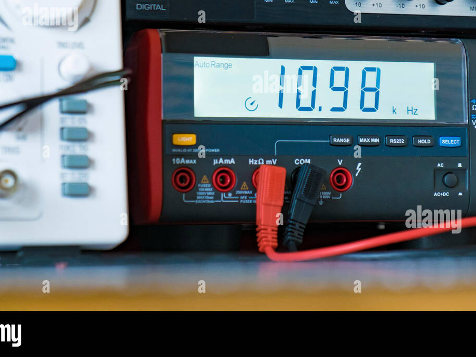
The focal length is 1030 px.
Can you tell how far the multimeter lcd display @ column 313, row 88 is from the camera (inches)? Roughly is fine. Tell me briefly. I'd say 22 inches.
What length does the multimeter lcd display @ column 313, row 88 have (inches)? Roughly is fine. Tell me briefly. It measures roughly 5 inches.
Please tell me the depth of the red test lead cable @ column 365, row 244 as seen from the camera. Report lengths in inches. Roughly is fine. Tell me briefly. Looks like 20 inches.
